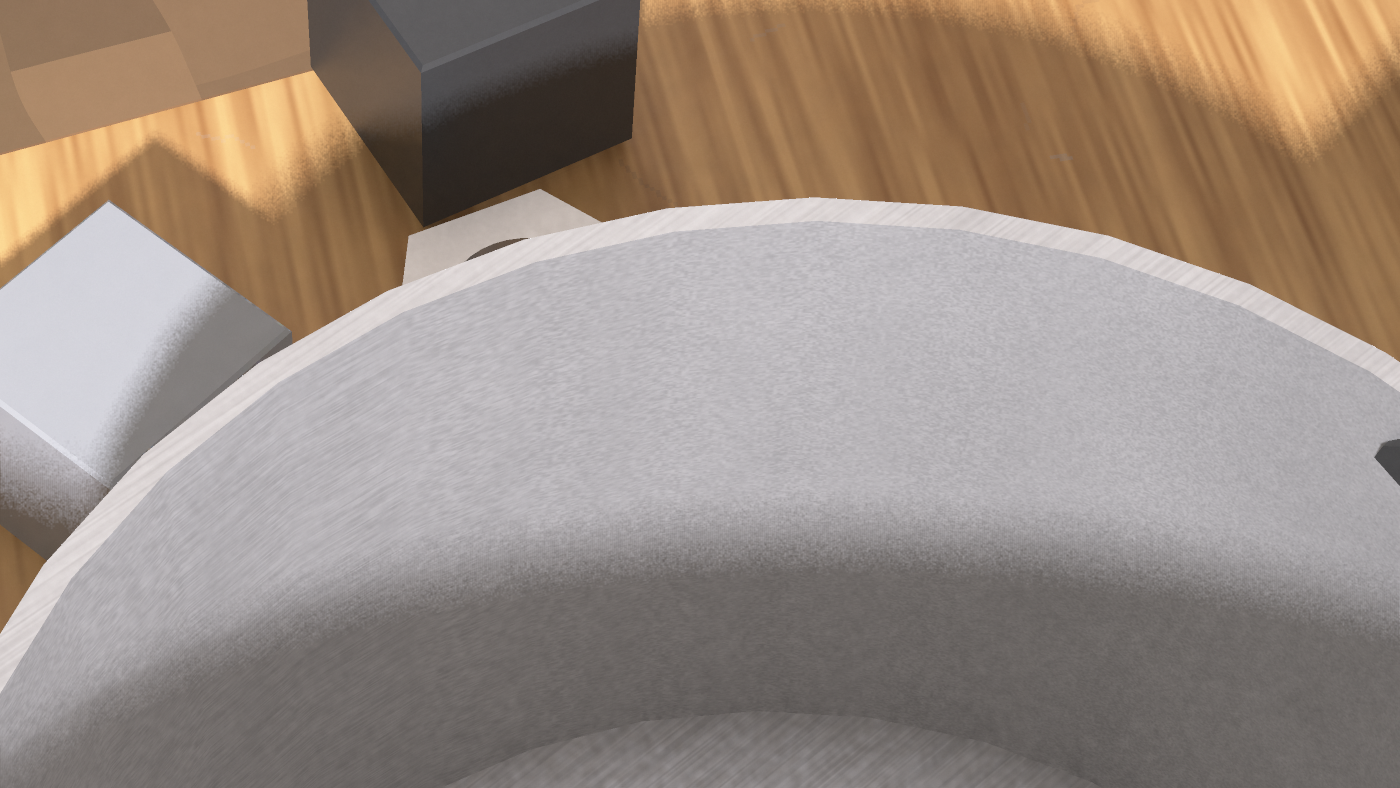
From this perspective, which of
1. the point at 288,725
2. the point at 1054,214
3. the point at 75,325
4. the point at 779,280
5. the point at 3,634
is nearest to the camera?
the point at 3,634

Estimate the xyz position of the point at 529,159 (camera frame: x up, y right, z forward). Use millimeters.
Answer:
(31, -23, 459)

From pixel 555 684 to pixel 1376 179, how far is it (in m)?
0.147

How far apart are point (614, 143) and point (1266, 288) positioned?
0.090 metres

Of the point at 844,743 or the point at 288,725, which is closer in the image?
the point at 288,725

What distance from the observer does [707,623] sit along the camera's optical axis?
0.396 m

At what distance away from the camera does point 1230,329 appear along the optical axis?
0.340 metres

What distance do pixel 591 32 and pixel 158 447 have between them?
0.140 m

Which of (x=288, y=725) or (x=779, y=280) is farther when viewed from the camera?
(x=288, y=725)

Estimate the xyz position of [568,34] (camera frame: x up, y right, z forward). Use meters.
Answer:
(0.046, -0.017, 0.443)

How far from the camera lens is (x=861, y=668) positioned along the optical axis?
0.404m

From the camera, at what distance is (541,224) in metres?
0.438

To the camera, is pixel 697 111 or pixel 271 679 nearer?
pixel 271 679

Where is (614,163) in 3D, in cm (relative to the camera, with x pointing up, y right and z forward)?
(3.1, -1.2, 46.7)

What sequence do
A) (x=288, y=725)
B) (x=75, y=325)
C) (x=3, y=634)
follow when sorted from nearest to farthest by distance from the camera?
(x=3, y=634)
(x=288, y=725)
(x=75, y=325)

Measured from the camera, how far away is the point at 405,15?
0.437 meters

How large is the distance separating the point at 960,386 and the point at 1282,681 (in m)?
0.050

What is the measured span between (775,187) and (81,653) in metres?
0.169

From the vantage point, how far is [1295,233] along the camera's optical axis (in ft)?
1.529

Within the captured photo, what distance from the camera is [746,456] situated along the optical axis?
1.216 ft

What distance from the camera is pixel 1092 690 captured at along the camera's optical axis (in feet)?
1.297

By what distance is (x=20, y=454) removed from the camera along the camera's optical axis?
1.334 feet

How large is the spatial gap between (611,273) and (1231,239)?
14.8cm
